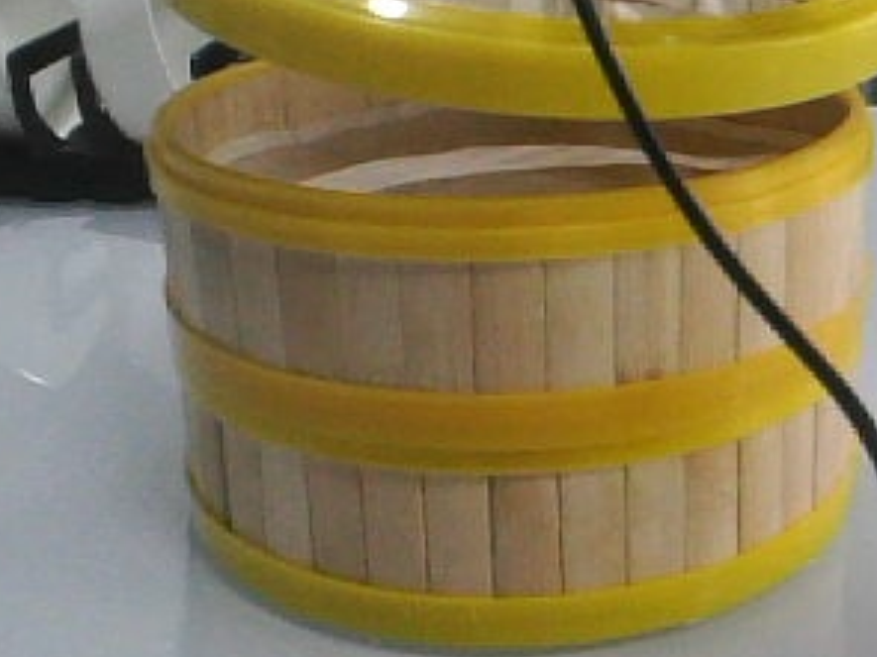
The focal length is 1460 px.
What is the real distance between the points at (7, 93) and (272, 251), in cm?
46.4
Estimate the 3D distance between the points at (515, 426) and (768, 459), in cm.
7.9
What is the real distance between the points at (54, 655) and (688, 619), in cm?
17.7
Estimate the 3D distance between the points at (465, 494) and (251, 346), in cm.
6.9
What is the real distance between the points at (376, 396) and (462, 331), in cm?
3.0
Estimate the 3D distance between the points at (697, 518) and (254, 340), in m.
0.128
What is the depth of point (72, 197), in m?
0.766
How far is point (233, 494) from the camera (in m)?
0.421
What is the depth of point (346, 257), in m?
0.361
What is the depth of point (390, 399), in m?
0.373
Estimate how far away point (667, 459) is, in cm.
38.9
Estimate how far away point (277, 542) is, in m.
0.410
